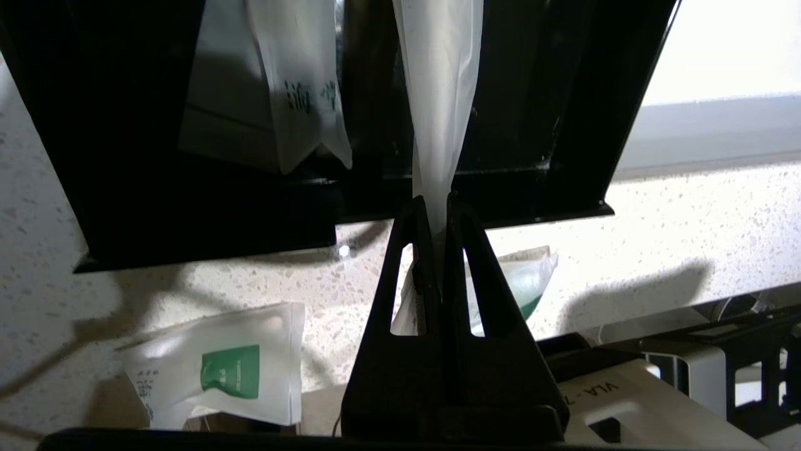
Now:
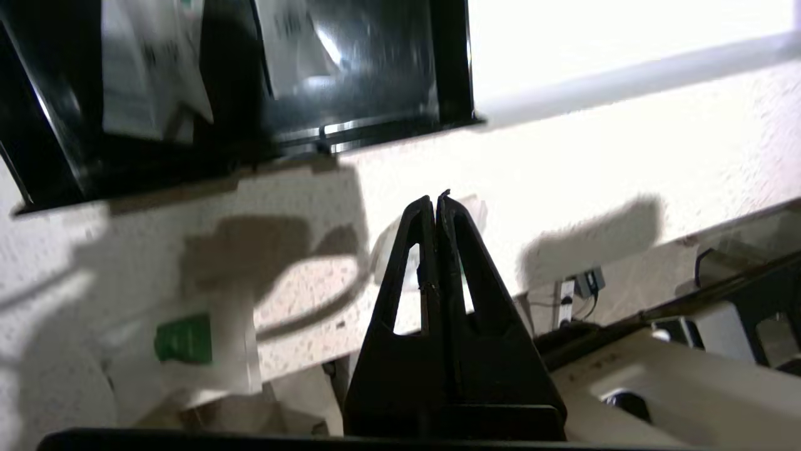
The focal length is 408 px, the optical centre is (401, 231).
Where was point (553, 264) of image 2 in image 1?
[594, 314]
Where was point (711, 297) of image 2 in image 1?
[704, 341]
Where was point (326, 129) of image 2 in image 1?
hidden
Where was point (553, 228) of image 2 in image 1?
[607, 283]
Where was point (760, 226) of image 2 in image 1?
hidden
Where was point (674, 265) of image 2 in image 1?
hidden
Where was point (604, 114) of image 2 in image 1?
[698, 183]
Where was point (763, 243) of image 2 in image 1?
hidden
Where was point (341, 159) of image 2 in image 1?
hidden
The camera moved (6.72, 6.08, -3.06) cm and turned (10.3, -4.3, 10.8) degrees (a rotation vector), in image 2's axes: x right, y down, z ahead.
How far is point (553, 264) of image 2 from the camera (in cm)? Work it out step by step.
In image 1: (594, 314)
Lens distortion: small
Without the rotation = (594, 314) rotated by (-10.3, 4.3, -10.8) degrees = (664, 354)
Parallax in x = 664 - 553 = 111 px
Pixels from centre = 664 - 401 = 263 px
Depth = (focal length · move right - pixels from centre · move ahead) / parallax = (408 · 6.72 - 263 · (-3.06)) / 111 = (2741.76 - (-804.78)) / 111 = 3546.54 / 111 = 32.0 cm
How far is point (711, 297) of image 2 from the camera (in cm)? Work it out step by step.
In image 1: (704, 341)
Lens distortion: small
Without the rotation = (704, 341) rotated by (-10.3, 4.3, -10.8) degrees = (799, 363)
Parallax in x = 799 - 711 = 88 px
Pixels from centre = 799 - 401 = 398 px
Depth = (focal length · move right - pixels from centre · move ahead) / parallax = (408 · 6.72 - 398 · (-3.06)) / 88 = (2741.76 - (-1217.88)) / 88 = 3959.64 / 88 = 45.0 cm
